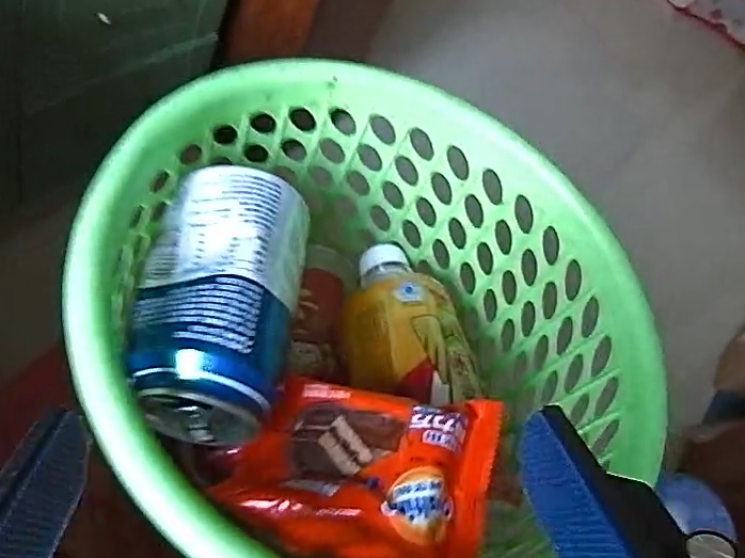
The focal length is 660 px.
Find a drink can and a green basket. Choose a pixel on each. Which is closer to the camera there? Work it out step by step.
Drink can: pixel (219, 285), depth ≈ 25.4 cm
Green basket: pixel (384, 155), depth ≈ 36.6 cm
Compare the depths: 25.4 < 36.6
Closer to the camera: drink can
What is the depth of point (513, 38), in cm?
205.1
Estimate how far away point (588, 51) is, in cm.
221.3
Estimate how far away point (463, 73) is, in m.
1.798
